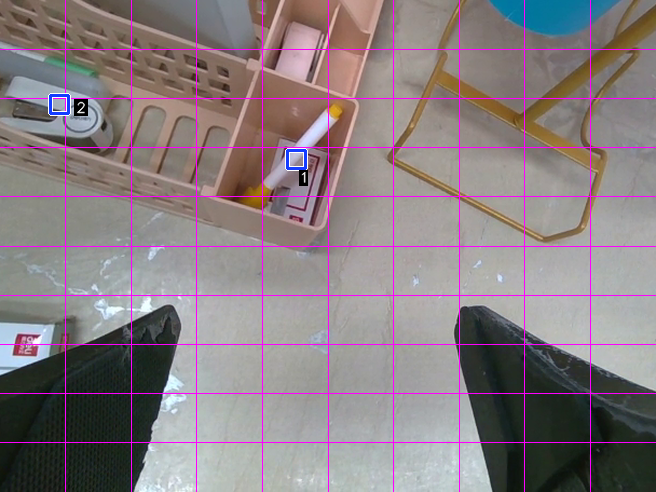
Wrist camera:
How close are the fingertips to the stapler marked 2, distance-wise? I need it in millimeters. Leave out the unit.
258
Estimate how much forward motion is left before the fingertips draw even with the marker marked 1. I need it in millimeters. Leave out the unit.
156
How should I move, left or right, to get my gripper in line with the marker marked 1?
left
